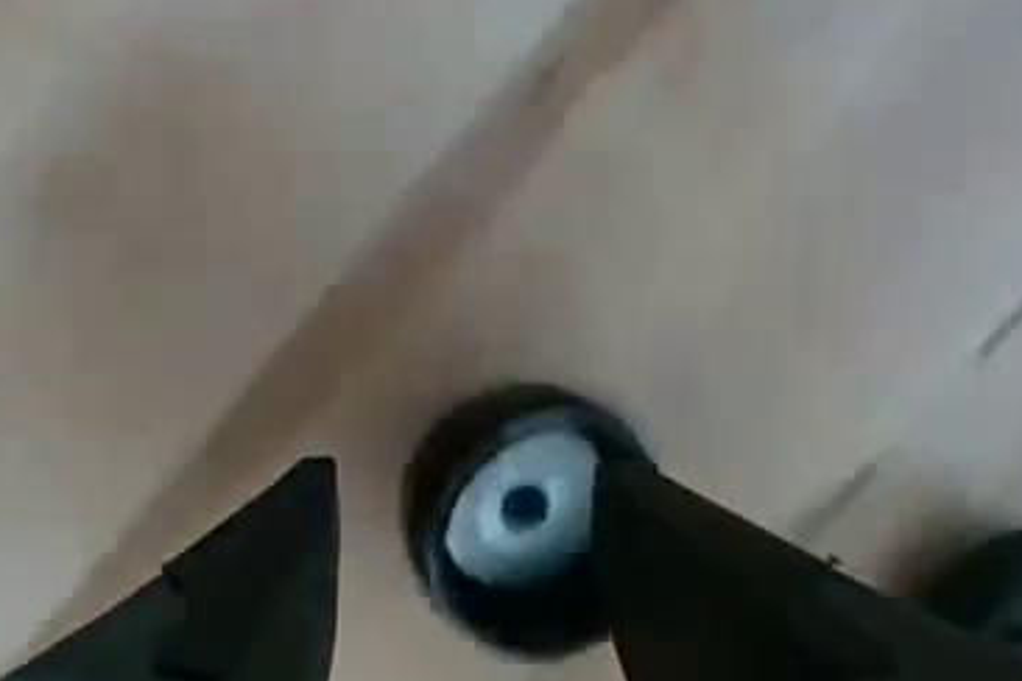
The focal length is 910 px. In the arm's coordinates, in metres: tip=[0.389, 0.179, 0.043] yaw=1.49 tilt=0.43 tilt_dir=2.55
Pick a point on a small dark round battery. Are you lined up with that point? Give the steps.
Small dark round battery: at (523, 517)
Going straight down, the gripper lands at: (447, 490)
Error right in the picture ≈ 0.011 m
Error up in the picture ≈ -0.003 m
Picture right, in the arm's axes = (cos(yaw), sin(yaw)) = (cos(1.49), sin(1.49)) = (0.081, 0.997)
Picture up, in the arm's axes = (-sin(yaw), cos(yaw)) = (-0.997, 0.081)
Move = error right × picture right + error up × picture up = 0.011 × (0.081, 0.997) + (-0.003) × (-0.997, 0.081) = (0.004, 0.011) m
Target = tip + move = (0.389, 0.179) + (0.004, 0.011) = (0.393, 0.190) m
Length of the move = √(0.004² + 0.011²) = 0.012 m
Lined up (within 0.02 m)? 0.012 < 0.02, so yes
